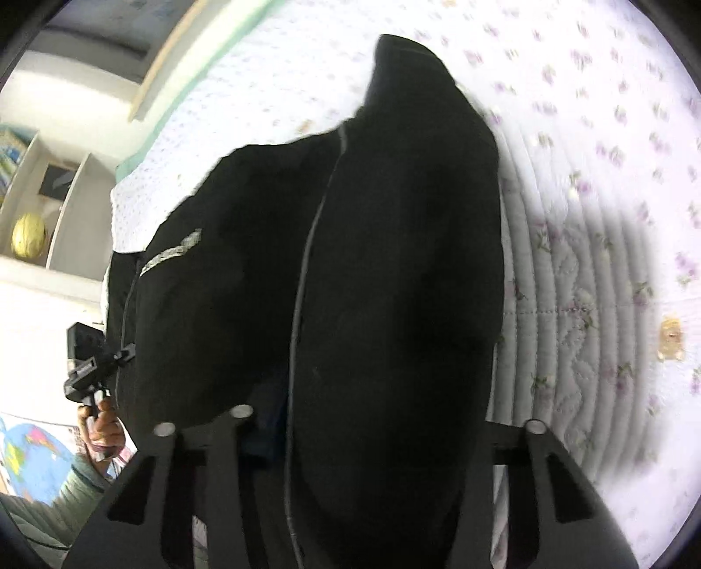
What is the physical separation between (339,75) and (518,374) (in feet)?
1.115

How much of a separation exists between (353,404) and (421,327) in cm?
3.3

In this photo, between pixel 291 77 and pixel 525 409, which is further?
pixel 291 77

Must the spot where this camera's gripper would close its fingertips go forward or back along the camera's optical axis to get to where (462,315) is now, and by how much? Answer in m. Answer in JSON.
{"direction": "back", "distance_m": 0.048}

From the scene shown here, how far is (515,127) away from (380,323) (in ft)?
0.529

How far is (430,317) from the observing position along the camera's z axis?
0.083m

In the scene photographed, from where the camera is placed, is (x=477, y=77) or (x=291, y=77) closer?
(x=477, y=77)

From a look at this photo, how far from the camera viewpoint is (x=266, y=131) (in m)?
0.314

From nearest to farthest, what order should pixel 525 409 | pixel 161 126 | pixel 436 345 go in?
pixel 436 345
pixel 525 409
pixel 161 126

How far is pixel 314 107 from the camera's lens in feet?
0.854

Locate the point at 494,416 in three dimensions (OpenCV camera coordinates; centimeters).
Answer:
(7.7, 6.6, 11.8)

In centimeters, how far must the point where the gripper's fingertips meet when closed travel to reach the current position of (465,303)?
6.8

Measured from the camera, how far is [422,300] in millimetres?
85

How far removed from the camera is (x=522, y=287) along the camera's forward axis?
0.402 feet

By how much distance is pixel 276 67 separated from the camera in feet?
1.131

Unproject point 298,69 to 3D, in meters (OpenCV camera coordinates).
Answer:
(-0.078, -0.337, 0.300)

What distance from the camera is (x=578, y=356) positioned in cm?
9.8

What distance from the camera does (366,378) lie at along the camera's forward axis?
3.29 inches

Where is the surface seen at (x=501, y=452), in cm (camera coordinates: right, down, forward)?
(4.7, 5.0, 6.3)

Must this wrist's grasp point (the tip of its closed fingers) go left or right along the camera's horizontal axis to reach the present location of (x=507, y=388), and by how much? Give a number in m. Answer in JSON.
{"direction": "right", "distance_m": 0.081}

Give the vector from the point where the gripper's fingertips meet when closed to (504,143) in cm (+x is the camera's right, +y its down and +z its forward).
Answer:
(9.9, -13.3, 0.5)

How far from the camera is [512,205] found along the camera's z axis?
13.0 cm

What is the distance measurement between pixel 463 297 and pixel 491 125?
14.2cm

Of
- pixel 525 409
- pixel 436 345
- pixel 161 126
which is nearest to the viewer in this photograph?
pixel 436 345

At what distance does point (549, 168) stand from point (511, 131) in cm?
3.8

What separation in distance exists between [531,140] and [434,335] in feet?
0.484
